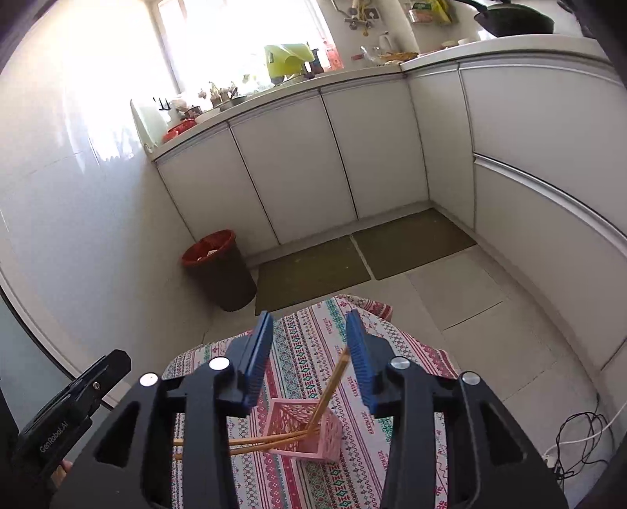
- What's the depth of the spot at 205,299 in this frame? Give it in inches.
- Somewhere near 42.3 inches.
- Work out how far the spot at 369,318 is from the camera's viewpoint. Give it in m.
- Around 0.461 meters.
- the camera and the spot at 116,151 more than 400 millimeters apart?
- yes
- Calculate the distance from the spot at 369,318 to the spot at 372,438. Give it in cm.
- Around 23.8 centimeters, point to point.
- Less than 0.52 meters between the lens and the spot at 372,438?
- yes
